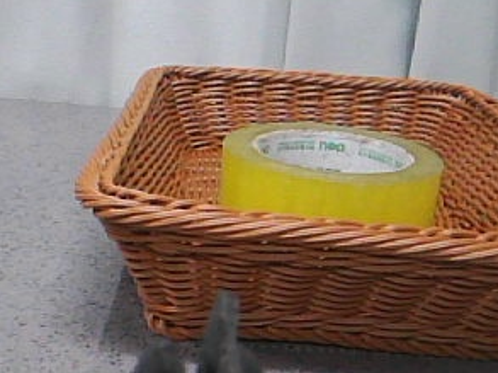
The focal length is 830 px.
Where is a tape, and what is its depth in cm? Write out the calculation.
Pixel: (330, 176)
Opposite edges: (223, 161), (440, 182)
Span in pixels = sqrt((440 - 223)**2 + (182 - 161)**2) = 218 px
Real span ~ 10.4 cm
Distance from the camera = focal length * real span / span in pixels = 830 * 10.4 / 218 = 39.6 cm
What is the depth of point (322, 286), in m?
0.328
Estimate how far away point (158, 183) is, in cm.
47.5
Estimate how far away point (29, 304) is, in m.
0.380
